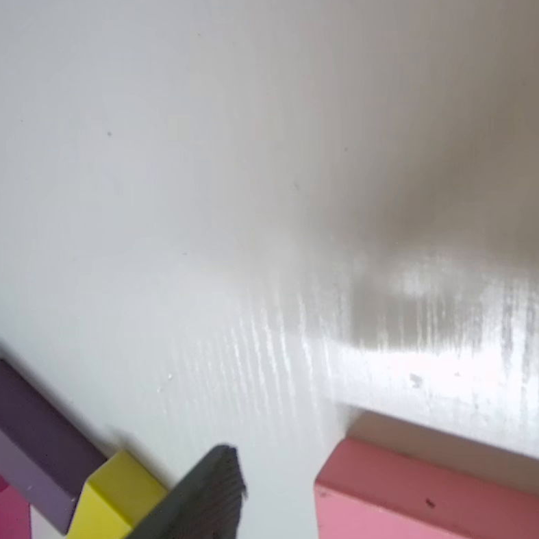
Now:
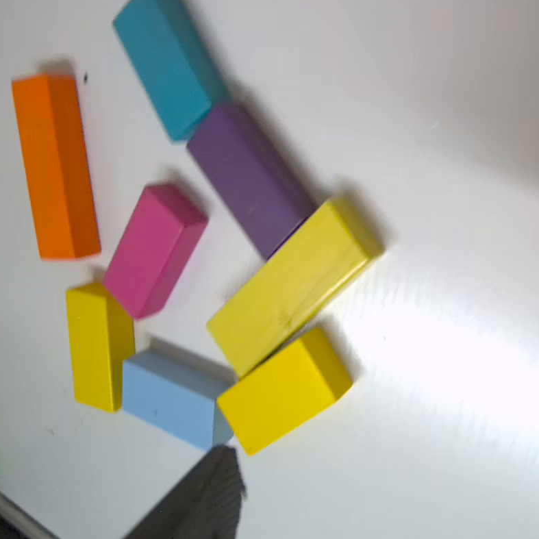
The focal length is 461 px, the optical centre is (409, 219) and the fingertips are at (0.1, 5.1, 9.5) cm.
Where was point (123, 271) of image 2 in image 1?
out of view
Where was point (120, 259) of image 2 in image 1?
out of view
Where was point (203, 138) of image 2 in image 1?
out of view
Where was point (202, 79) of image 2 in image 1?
out of view
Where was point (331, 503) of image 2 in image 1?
out of view
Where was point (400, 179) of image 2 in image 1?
[168, 428]
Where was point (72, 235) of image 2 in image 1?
out of view
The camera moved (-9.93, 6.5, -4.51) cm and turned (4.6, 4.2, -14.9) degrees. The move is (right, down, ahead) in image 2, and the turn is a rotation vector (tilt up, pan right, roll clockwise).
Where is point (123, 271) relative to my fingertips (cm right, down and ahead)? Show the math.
Match in image 1: out of view, so can't triangulate
Depth ≈ 22.1 cm
Right of the camera ≈ -13.7 cm
Down from the camera ≈ 2.3 cm
Offset = (right, down, depth) − fingertips = (-13.7, 2.3, 22.1) − (0.1, 5.1, 9.5) = (-13.8, -2.8, 12.6) cm
Is that point where the fingertips would close? no
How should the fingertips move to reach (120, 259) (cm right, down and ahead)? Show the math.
Match in image 1: out of view, so can't triangulate
Depth ≈ 22.0 cm
Right of the camera = (x − centre x) × depth / focal length = (120 − 409) × 22.0 / 461 = -13.8 cm
Down from the camera = (y − centre y) × depth / focal length = (259 − 219) × 22.0 / 461 = 1.9 cm
Offset = (right, down, depth) − fingertips = (-13.8, 1.9, 22.0) − (0.1, 5.1, 9.5) = (-13.9, -3.2, 12.5) cm
Is that point where the fingertips would close? no
